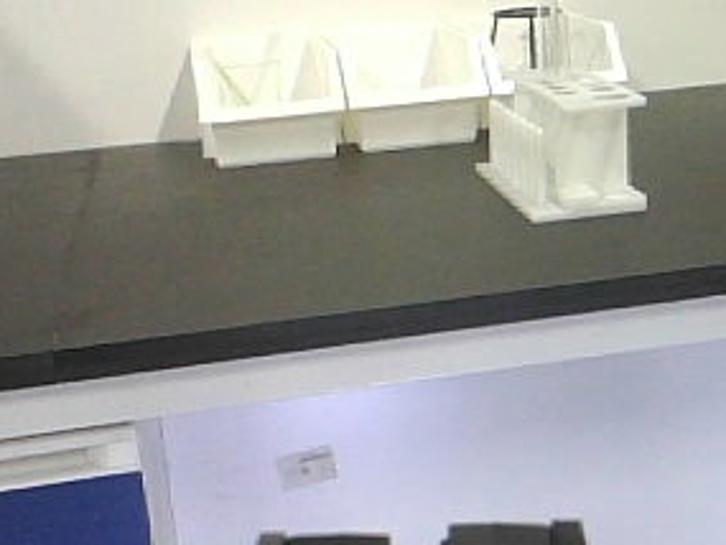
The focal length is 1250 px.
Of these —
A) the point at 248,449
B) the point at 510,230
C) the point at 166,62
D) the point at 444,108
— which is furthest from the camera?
the point at 166,62

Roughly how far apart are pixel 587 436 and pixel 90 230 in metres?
0.561

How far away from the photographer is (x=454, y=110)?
1.368 metres

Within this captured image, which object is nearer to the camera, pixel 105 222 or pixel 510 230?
pixel 510 230

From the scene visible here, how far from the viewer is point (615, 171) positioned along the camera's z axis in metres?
1.066

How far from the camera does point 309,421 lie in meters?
1.273

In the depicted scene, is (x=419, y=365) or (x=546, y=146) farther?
(x=546, y=146)

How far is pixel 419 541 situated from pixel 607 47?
57.9 cm

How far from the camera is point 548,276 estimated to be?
2.911 ft

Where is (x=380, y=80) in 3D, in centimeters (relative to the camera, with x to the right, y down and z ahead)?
(2.2, -23.7, 155.5)

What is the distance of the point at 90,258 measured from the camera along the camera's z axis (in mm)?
1035

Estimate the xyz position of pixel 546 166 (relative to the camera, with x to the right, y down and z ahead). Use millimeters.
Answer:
(155, -89, 1058)

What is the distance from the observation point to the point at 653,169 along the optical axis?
117.9cm

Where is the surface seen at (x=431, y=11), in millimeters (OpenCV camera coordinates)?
(85, -321, 1552)

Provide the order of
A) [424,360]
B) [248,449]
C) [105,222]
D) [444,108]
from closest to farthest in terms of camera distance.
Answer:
1. [424,360]
2. [105,222]
3. [248,449]
4. [444,108]

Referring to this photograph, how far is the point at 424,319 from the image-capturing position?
2.820 feet

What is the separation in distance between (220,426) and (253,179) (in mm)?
252

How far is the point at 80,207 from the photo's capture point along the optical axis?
3.993 ft

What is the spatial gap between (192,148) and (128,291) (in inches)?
22.02

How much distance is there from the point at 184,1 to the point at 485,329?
0.785 m

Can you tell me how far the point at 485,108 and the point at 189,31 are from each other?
38.0cm

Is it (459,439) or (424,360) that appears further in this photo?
(459,439)

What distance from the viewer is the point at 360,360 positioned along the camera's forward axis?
2.846 ft
